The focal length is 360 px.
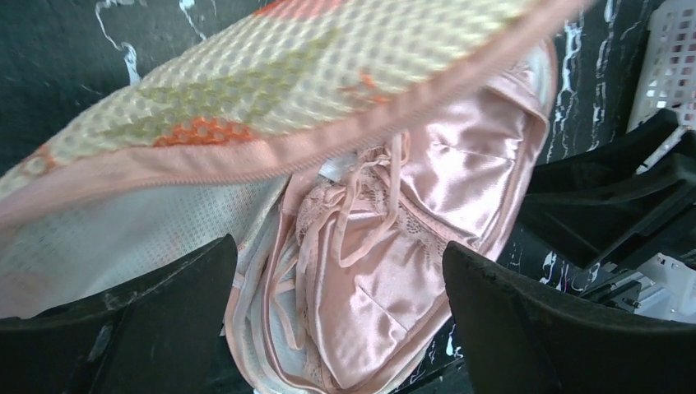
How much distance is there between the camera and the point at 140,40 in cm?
17.0

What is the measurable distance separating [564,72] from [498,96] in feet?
0.48

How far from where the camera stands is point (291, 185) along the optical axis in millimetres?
204

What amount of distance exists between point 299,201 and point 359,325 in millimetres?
95

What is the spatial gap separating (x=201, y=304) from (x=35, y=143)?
0.413 ft

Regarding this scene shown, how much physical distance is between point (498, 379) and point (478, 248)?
0.19 meters

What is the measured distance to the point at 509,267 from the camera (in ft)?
1.24

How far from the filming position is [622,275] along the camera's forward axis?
52.3 cm

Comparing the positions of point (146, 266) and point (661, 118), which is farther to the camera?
point (661, 118)

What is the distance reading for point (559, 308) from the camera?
0.07 meters

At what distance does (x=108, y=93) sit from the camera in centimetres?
17.0

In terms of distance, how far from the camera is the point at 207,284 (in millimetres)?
117

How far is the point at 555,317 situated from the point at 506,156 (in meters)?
0.21

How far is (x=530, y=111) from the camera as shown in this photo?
0.802 feet

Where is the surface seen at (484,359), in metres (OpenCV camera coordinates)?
(0.039, 0.046, 0.101)

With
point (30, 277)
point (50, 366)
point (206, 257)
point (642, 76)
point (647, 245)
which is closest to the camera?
point (50, 366)

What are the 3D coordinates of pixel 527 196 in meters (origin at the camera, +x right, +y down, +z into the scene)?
(0.139, -0.001, 0.277)

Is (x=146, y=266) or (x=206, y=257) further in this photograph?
(x=146, y=266)

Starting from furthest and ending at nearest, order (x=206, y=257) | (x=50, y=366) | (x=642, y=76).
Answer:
1. (x=642, y=76)
2. (x=206, y=257)
3. (x=50, y=366)

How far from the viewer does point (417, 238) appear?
248 mm

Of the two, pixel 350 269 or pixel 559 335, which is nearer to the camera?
pixel 559 335

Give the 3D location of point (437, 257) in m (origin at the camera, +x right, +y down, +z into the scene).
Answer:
(0.064, 0.044, 0.258)

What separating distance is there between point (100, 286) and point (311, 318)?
12.0 cm
